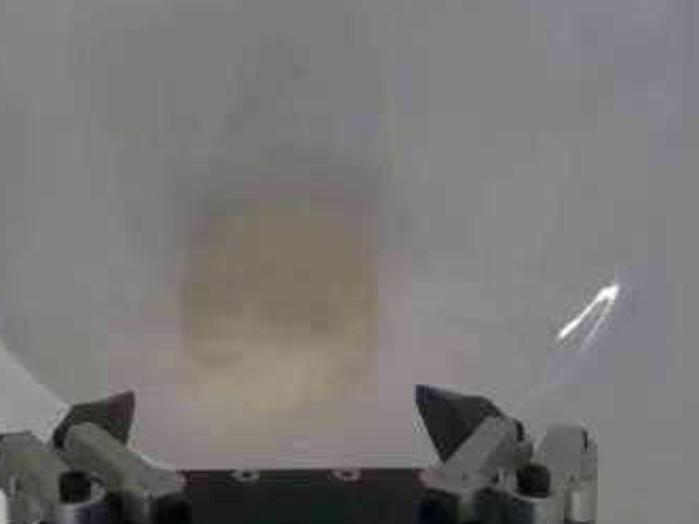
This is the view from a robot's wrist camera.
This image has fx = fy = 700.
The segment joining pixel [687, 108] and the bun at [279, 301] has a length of twenty-two centimetres.
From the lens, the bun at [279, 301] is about twenty-nine centimetres away.
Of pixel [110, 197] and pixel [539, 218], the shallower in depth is pixel [110, 197].
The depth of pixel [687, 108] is thirty-six centimetres.
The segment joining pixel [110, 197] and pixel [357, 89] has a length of eleven centimetres.
